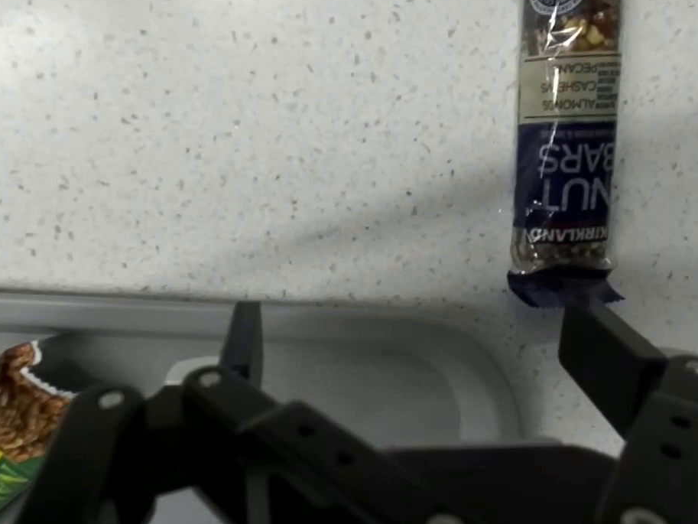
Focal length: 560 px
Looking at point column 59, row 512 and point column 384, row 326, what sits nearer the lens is point column 59, row 512.
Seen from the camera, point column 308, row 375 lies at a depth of 23cm.
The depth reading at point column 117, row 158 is 21cm.
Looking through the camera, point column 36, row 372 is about 20cm away.
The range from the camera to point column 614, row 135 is 21cm.
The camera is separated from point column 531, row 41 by 21cm.
